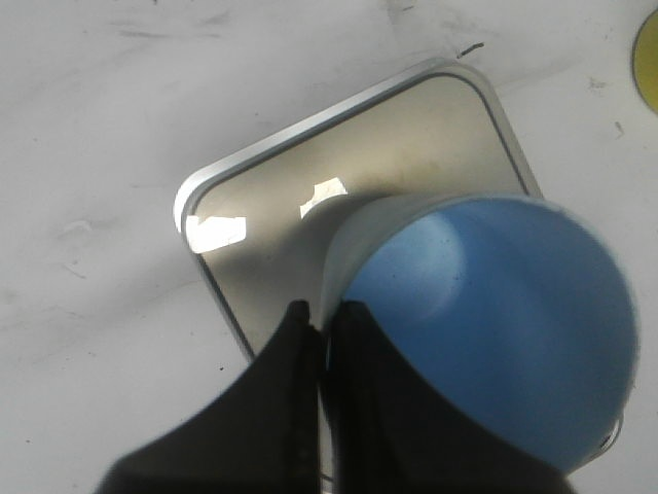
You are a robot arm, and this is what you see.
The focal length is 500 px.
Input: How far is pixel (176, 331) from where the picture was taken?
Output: 0.237 m.
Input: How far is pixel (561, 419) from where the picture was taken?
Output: 0.150 m.
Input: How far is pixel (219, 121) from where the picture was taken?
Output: 0.232 m.
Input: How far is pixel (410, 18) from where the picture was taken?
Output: 0.243 m.
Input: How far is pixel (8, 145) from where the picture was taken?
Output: 0.223 m.
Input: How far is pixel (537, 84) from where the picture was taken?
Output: 0.253 m.
